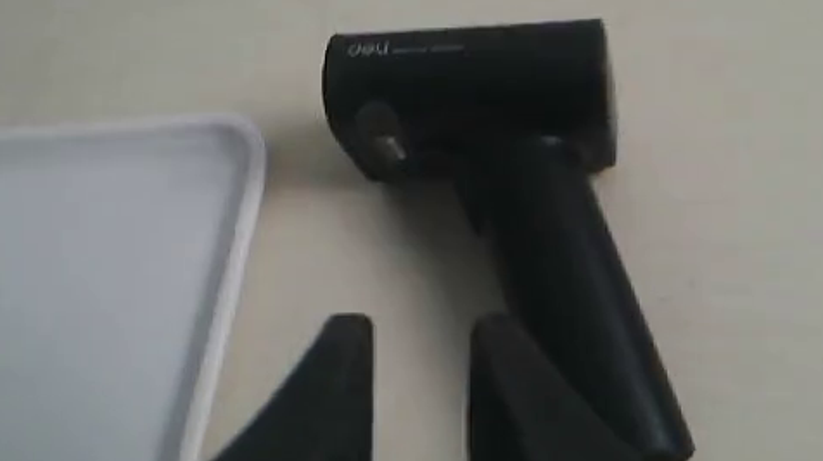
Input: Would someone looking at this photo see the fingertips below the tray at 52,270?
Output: Yes.
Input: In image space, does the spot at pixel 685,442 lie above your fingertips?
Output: No.
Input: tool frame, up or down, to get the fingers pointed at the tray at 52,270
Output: Down.
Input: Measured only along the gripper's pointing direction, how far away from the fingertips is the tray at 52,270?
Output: 22.4 cm.
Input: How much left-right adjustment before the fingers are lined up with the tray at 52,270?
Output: Left: 15.3 cm.
